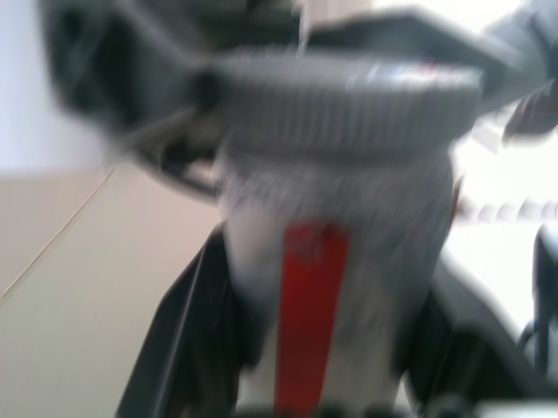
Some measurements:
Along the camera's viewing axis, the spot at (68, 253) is 41 cm out.
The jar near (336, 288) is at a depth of 6 cm.
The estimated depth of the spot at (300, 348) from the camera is 6 cm.
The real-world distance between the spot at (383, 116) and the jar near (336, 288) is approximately 3 cm.
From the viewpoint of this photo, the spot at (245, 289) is 6 cm away.
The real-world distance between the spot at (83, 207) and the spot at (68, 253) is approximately 14 cm.
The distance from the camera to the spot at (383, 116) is 5 cm.
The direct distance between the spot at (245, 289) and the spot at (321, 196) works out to 2 cm.
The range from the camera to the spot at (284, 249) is 6 cm.
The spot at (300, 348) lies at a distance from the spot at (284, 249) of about 2 cm.
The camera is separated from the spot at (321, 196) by 5 cm.
